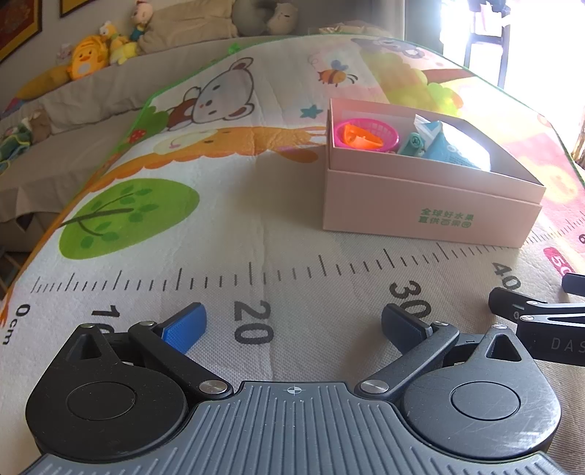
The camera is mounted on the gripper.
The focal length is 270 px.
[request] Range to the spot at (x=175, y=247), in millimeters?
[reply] ~199 mm
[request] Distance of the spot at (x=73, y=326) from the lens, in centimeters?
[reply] ~13.3 cm
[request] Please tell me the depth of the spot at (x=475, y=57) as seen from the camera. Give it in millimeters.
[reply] ~2067 mm
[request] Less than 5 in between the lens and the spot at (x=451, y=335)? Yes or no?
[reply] yes
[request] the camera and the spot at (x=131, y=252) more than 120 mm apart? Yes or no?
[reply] yes
